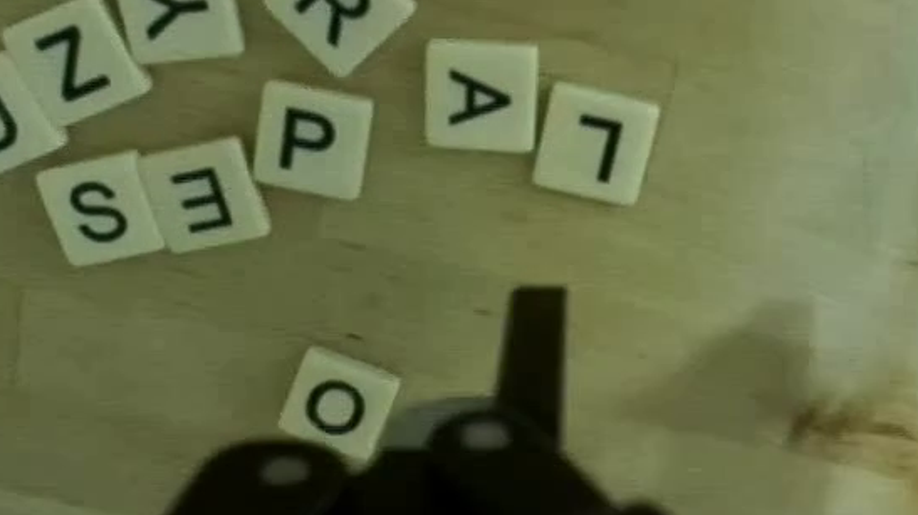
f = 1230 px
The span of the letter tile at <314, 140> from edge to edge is 2 centimetres.
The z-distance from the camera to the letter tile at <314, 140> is 21 centimetres.
